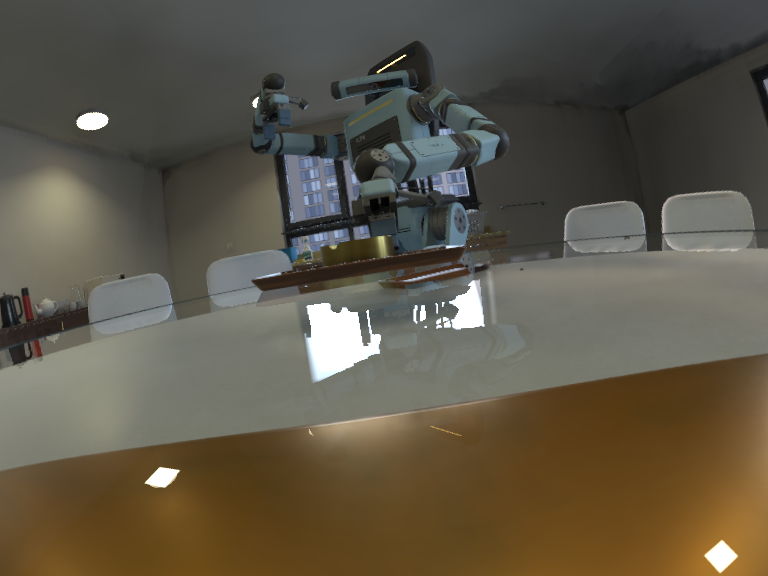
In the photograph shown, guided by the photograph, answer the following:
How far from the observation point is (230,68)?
6.140 feet

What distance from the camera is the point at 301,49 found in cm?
188.5

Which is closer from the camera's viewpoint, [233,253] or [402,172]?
[402,172]

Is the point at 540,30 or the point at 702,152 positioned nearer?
the point at 540,30

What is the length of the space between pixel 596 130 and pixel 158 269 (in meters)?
6.17

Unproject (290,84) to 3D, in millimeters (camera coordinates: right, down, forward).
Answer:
(-851, -1853, 2385)

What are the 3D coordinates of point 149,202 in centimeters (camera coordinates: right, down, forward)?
(-301.3, -109.9, 318.8)

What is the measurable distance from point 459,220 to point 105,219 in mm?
3513

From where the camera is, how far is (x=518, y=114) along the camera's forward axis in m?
3.35

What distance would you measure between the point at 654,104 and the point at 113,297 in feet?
18.34

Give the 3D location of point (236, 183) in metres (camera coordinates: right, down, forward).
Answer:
(-1.821, -1.290, 3.475)

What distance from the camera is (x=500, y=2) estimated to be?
1464 millimetres

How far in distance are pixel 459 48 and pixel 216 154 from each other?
3104 millimetres

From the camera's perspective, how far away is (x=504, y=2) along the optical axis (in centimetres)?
145.9

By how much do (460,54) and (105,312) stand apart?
3085 mm

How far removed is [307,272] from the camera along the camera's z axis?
1.209 feet

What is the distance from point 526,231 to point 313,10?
3.22 metres

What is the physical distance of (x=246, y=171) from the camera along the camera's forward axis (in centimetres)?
345.7

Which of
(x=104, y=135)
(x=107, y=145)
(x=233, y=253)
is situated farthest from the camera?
(x=233, y=253)

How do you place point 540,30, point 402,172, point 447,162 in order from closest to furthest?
point 402,172 < point 447,162 < point 540,30

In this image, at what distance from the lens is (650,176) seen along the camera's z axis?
3.18 meters

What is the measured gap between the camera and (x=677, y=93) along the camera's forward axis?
7.079 ft

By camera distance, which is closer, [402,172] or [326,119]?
[402,172]
